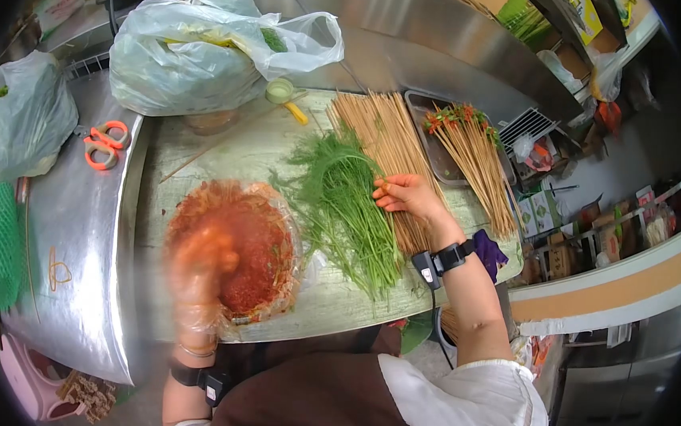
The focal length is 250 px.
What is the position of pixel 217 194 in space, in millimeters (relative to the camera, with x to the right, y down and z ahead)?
(-189, -28, 343)

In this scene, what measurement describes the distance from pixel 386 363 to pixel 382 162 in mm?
392

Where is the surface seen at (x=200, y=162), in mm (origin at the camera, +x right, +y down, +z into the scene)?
(-267, -96, 407)

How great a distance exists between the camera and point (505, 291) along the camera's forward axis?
46.15 inches

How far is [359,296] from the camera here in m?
0.421

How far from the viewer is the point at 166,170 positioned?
37.4cm

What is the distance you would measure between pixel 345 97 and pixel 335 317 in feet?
1.601

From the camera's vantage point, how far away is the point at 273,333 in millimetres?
355

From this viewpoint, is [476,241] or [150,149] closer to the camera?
[150,149]

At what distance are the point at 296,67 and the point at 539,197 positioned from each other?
88.97 inches

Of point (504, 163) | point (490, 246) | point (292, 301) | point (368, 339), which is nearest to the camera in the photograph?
point (292, 301)

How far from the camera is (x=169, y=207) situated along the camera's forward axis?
35.9cm

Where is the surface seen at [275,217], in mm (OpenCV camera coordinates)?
(-100, 8, 371)

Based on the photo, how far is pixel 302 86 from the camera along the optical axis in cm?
53.3

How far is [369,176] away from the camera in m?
0.478

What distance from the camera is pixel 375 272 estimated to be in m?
0.430

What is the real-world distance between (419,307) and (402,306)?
4.5 cm

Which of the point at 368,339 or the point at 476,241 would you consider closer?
the point at 368,339

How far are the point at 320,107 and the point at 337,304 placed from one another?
0.426m

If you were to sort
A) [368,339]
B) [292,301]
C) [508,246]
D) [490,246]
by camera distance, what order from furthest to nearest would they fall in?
1. [508,246]
2. [490,246]
3. [368,339]
4. [292,301]

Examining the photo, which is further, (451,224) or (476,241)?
(476,241)

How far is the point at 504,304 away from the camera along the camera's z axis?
115.3cm

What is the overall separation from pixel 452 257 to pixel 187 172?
48.5 cm
